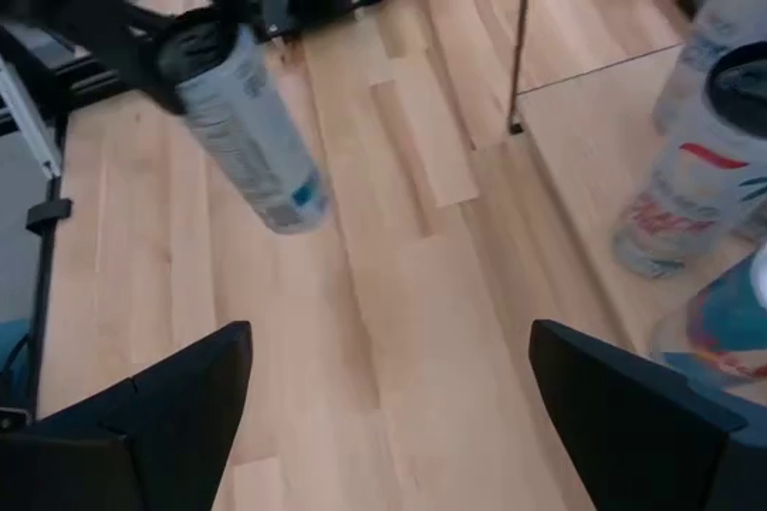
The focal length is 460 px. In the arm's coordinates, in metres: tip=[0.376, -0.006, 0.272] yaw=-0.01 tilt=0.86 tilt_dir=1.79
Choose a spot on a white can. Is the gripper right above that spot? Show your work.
White can: pixel (733, 23)
Where the gripper would land: (458, 444)
Offset right in the picture ≈ 0.191 m
Offset up in the picture ≈ 0.217 m
Picture right, in the arm's axes = (cos(yaw), sin(yaw)) = (cos(-0.01), sin(-0.01)) = (1.000, -0.010)
Picture up, in the arm's axes = (-sin(yaw), cos(yaw)) = (0.010, 1.000)
Move = offset right × picture right + offset up × picture up = 0.191 × (1.000, -0.010) + 0.217 × (0.010, 1.000) = (0.193, 0.215) m
Goal = tip + move = (0.376, -0.006) + (0.193, 0.215) = (0.569, 0.209) m
Length of the move = √(0.193² + 0.215²) = 0.289 m
Lined up (within 0.02 m)? 0.289 ≥ 0.02, so no
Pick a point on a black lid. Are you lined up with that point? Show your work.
Black lid: pixel (759, 80)
Where the gripper would land: (458, 444)
Offset right in the picture ≈ 0.153 m
Offset up in the picture ≈ 0.129 m
Picture right, in the arm's axes = (cos(yaw), sin(yaw)) = (cos(-0.01), sin(-0.01)) = (1.000, -0.010)
Picture up, in the arm's axes = (-sin(yaw), cos(yaw)) = (0.010, 1.000)
Move = offset right × picture right + offset up × picture up = 0.153 × (1.000, -0.010) + 0.129 × (0.010, 1.000) = (0.154, 0.127) m
Goal = tip + move = (0.376, -0.006) + (0.154, 0.127) = (0.530, 0.121) m
Length of the move = √(0.154² + 0.127²) = 0.200 m
Lined up (within 0.02 m)? 0.200 ≥ 0.02, so no
